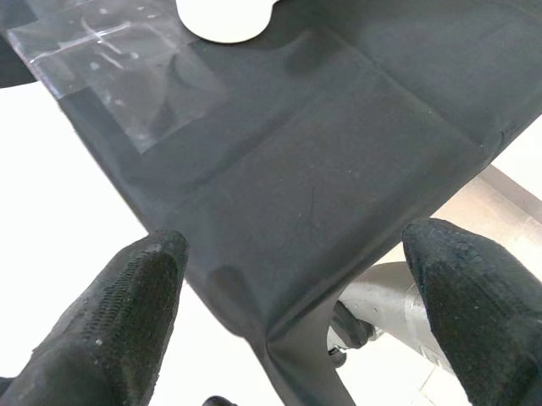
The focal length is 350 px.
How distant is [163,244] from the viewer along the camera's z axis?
0.286 feet

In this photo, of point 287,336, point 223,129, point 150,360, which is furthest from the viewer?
point 223,129

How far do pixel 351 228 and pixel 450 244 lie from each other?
11.8 centimetres

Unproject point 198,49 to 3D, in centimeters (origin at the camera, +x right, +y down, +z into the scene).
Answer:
(-5.7, -10.9, 25.1)

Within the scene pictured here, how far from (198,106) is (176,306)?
0.535ft

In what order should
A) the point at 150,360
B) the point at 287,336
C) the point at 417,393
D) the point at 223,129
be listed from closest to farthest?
1. the point at 150,360
2. the point at 287,336
3. the point at 223,129
4. the point at 417,393

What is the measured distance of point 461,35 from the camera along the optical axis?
0.284m

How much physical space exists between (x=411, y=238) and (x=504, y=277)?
3.0cm

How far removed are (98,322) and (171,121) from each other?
17.9 cm

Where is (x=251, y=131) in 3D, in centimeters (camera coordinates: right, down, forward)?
(-1.6, -4.3, 22.1)

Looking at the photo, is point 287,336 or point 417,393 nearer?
point 287,336

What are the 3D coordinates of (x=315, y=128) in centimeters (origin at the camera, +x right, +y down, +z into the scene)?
(2.5, -4.7, 22.7)

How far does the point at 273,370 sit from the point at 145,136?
155 mm

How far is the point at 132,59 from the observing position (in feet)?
0.795

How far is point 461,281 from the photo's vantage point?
2.81 inches

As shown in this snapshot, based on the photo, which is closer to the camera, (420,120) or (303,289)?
(303,289)

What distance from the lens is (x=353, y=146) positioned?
0.223m

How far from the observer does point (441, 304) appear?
81mm

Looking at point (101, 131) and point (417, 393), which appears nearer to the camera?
point (101, 131)

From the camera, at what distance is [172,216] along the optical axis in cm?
19.1

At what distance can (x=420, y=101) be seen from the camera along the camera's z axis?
24.7 centimetres

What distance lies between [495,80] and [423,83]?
6.0cm

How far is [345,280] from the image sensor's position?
0.187 m
